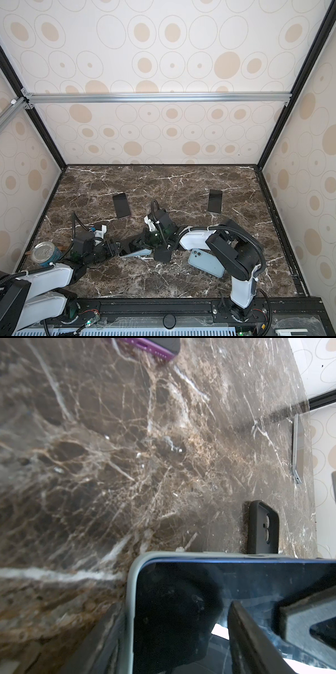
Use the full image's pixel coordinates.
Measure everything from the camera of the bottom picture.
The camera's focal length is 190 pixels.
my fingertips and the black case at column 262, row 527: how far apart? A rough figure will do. Roughly 20 centimeters
